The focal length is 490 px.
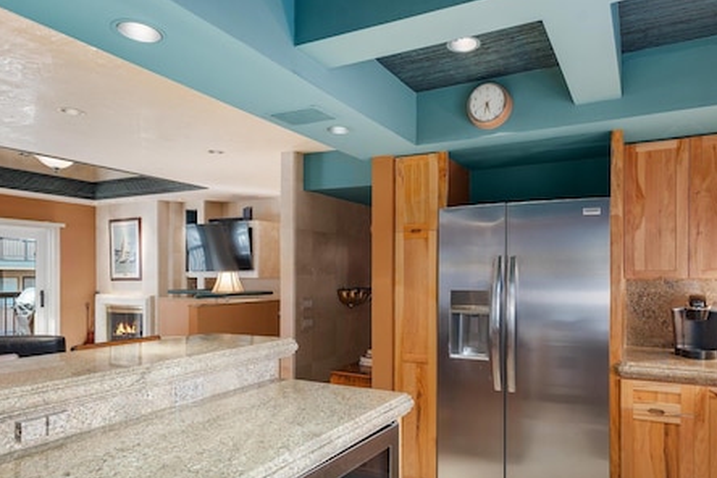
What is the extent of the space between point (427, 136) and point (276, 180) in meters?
2.71

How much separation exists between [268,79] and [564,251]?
168 cm

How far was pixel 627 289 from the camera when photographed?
9.69 feet

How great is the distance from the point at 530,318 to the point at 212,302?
11.1 ft

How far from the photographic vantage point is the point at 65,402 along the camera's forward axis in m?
1.33

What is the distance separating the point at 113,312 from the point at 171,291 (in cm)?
195

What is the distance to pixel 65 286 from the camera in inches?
280

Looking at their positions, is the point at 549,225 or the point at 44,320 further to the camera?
the point at 44,320

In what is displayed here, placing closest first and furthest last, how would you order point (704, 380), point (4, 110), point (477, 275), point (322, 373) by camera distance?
1. point (704, 380)
2. point (477, 275)
3. point (4, 110)
4. point (322, 373)

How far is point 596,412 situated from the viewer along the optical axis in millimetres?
2391

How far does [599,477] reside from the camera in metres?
2.35

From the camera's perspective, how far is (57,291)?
23.0 ft

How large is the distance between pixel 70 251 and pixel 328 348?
479 centimetres

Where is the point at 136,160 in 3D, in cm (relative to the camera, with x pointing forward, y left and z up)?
(464, 197, 68)

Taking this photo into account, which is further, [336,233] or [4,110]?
[336,233]

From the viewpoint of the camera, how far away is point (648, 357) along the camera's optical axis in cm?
252

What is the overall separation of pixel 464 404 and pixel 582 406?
655 millimetres

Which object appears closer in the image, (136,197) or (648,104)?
(648,104)

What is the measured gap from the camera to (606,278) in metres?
2.42

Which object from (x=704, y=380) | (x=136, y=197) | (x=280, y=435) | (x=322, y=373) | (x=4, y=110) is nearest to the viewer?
(x=280, y=435)

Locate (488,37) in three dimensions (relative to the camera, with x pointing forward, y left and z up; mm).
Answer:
(2296, -610, 924)

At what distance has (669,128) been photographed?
247 centimetres

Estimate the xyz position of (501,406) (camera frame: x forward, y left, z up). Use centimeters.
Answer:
(262, -81, -94)
